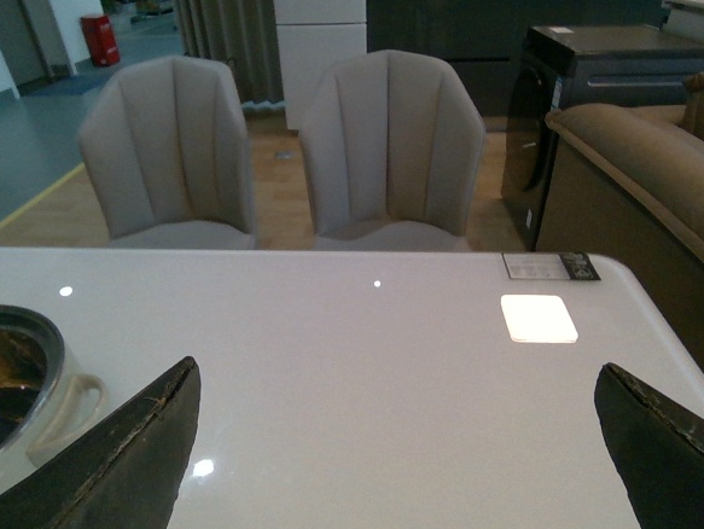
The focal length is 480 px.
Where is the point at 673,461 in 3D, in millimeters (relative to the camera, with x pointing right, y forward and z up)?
(53, 78, -33)

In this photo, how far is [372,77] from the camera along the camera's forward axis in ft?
3.98

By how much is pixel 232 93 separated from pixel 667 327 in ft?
3.56

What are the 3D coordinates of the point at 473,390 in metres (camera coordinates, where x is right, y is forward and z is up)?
(0.140, 0.550, -0.145)

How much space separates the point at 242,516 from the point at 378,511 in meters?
0.12

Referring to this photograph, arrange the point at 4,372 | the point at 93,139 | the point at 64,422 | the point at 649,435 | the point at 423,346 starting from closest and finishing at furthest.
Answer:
the point at 649,435, the point at 64,422, the point at 4,372, the point at 423,346, the point at 93,139

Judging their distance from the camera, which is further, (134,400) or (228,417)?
(228,417)

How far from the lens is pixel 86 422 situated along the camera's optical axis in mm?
345

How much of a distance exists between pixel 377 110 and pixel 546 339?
0.82 m

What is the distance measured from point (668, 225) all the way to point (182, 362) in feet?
4.07

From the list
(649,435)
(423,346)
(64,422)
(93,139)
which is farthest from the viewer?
(93,139)

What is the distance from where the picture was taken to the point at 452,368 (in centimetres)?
58.1

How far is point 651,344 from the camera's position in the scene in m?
0.61

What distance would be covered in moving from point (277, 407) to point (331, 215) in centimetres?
88.6

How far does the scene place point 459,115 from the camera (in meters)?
1.17

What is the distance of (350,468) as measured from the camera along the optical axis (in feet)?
1.51

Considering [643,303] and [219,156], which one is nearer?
[643,303]

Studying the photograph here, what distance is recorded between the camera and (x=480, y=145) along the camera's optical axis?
3.906 ft

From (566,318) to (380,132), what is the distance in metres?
0.78

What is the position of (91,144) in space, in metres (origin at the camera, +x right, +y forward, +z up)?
(-0.675, 1.247, 0.311)

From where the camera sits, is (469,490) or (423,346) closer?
(469,490)

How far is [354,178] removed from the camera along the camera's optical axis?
52.48 inches

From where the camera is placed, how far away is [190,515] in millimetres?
416
